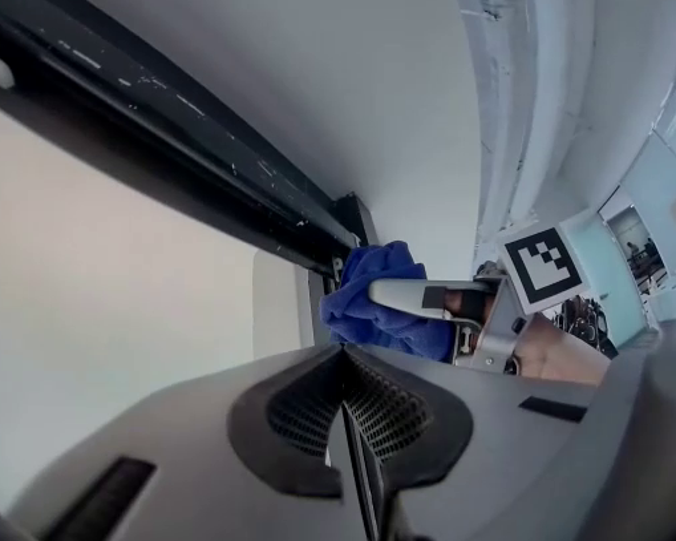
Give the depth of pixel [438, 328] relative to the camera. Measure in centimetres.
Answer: Around 18.3 centimetres.
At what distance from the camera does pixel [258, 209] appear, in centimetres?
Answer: It's about 16.7 centimetres away.
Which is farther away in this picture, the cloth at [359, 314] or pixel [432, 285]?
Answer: It would be the cloth at [359, 314].
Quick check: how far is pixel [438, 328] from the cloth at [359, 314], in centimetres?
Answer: ~8.0 centimetres
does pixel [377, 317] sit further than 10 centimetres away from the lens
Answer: Yes.
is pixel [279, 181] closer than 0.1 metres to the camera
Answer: No.
